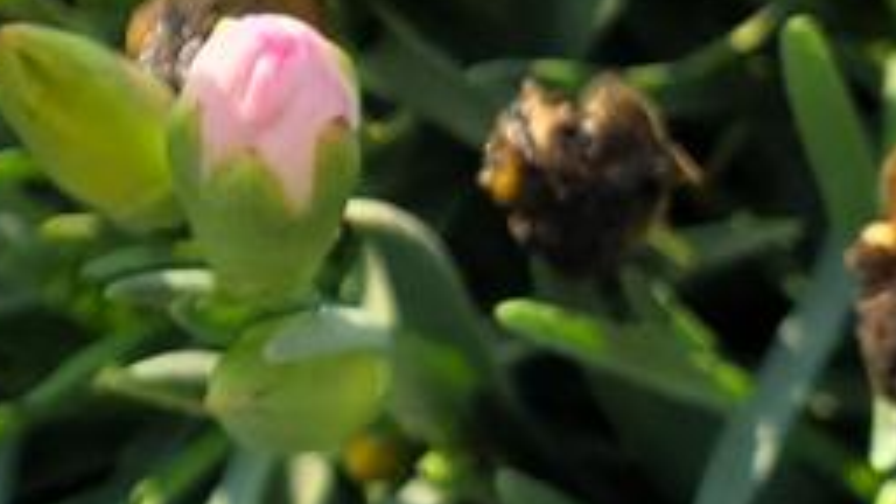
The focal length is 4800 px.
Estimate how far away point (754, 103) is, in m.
0.222
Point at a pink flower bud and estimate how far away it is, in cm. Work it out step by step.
Position in the image: (267, 152)
Edge pixels: (264, 302), (267, 15)
Apparent span = sqrt((267 - 264)^2 + (302 - 15)^2) = 287 px
Real span: about 1.1 cm
Depth = focal length * real span / apparent span = 4800 * 1.1 / 287 = 18.4 cm
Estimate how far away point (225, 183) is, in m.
0.184
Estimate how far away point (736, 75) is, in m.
0.222
